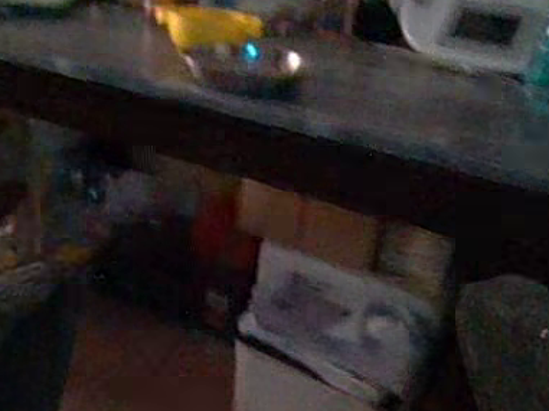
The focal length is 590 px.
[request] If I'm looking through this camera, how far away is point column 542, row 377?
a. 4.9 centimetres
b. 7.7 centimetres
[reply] b. 7.7 centimetres
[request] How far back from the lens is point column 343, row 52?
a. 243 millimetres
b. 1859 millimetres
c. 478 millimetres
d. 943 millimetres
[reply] d. 943 millimetres
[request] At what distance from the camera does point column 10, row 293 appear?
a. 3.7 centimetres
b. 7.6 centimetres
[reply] b. 7.6 centimetres
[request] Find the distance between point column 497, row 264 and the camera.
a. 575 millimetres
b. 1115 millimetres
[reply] a. 575 millimetres
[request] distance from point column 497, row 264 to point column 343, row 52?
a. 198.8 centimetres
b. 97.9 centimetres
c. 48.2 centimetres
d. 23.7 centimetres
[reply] c. 48.2 centimetres
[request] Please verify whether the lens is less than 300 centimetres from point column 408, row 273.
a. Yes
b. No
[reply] a. Yes
